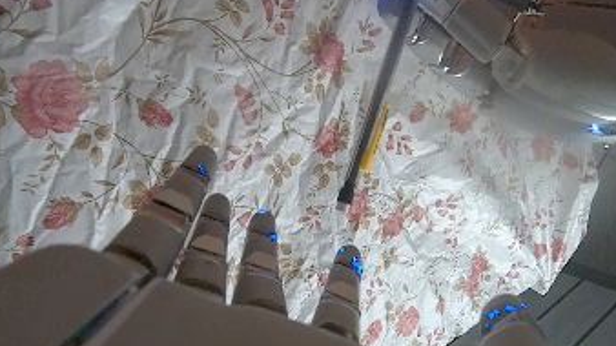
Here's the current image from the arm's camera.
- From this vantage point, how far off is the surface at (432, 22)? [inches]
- 9.4 inches
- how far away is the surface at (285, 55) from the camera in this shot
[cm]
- 62.1 centimeters
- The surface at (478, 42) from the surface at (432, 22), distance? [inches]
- 1.6 inches
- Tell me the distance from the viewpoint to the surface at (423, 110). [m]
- 0.748 meters
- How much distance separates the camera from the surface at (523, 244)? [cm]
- 99.7 centimeters
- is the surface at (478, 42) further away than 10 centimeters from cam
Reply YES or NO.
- YES
